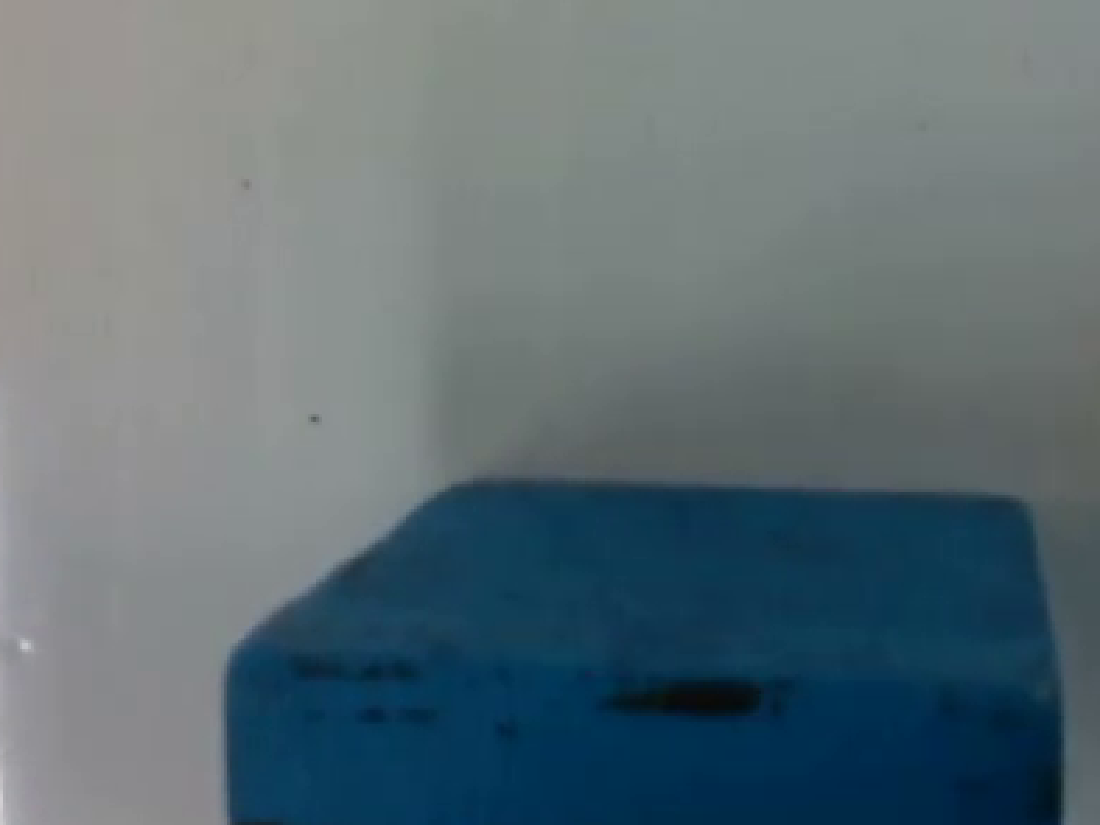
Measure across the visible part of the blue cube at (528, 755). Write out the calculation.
Actual span: about 5.1 cm
Edges: (228, 755), (1062, 755)
Span in pixels = 1062 - 228 = 834 px
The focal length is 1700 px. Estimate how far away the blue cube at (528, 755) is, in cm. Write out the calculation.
Distance from the camera = focal length * actual span / span in pixels = 1700 * 5.1 / 834 = 10.4 cm
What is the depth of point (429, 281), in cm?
15.3
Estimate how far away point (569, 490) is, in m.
0.150
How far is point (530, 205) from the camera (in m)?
0.150
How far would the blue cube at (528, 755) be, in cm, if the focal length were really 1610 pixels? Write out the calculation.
Distance from the camera = focal length * actual span / span in pixels = 1610 * 5.1 / 834 = 9.8 cm
